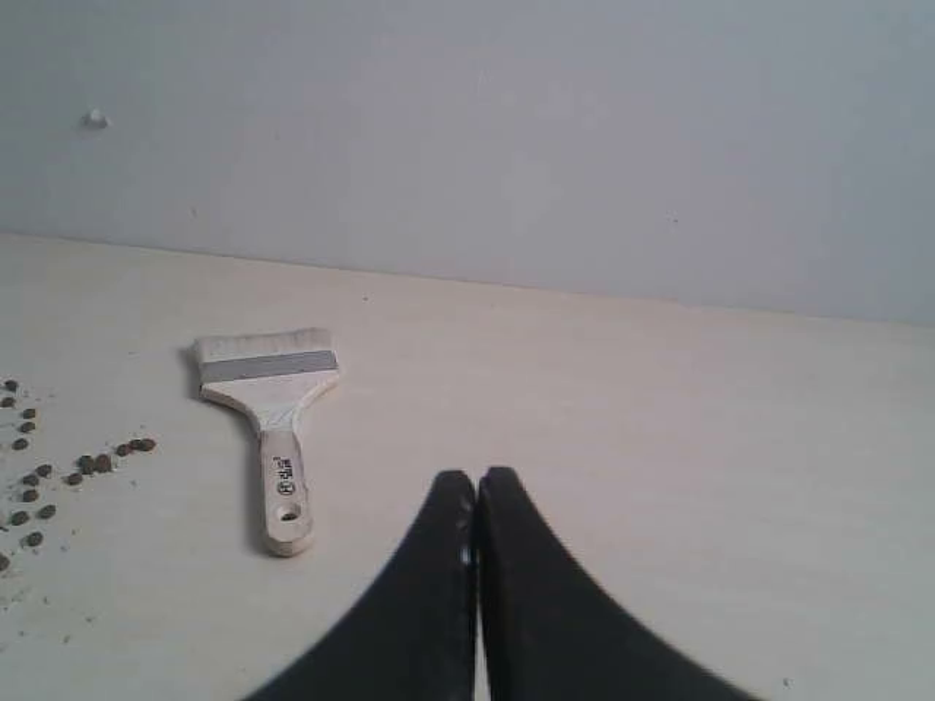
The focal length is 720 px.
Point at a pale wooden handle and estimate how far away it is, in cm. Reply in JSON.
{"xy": [287, 504], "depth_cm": 41.0}
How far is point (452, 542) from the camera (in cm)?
9.2
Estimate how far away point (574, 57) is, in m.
0.58
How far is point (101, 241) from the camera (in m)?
0.74
